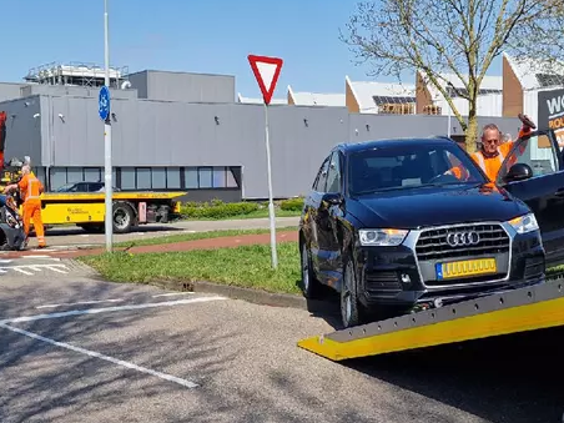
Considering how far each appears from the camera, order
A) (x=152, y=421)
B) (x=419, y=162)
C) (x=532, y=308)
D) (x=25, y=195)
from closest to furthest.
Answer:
1. (x=532, y=308)
2. (x=152, y=421)
3. (x=419, y=162)
4. (x=25, y=195)

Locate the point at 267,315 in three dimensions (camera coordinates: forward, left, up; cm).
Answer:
(1038, 16, -116)

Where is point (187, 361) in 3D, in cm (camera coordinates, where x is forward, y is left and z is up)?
(796, 81, -129)

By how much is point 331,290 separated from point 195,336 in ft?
7.73

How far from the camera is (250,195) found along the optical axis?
177 ft

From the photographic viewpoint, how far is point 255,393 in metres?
6.75

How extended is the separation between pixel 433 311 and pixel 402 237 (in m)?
1.68

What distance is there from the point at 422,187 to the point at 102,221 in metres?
20.1

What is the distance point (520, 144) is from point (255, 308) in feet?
11.7

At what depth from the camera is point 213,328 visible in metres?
9.53

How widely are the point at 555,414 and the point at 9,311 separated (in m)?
7.30

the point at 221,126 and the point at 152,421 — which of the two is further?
the point at 221,126

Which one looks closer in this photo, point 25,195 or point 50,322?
point 50,322

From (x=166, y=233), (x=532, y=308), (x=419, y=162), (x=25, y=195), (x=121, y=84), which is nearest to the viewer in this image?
(x=532, y=308)

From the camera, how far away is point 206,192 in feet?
171

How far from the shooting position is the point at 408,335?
20.6ft

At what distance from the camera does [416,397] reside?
21.6 ft

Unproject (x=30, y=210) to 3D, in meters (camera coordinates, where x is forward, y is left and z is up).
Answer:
(21.62, 5.86, 0.03)

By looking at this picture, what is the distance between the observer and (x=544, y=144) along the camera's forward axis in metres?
10.6

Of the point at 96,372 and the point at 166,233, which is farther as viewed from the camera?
the point at 166,233

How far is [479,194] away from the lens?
8395 millimetres

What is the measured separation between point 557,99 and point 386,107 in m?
42.3

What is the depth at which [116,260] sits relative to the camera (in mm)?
16579
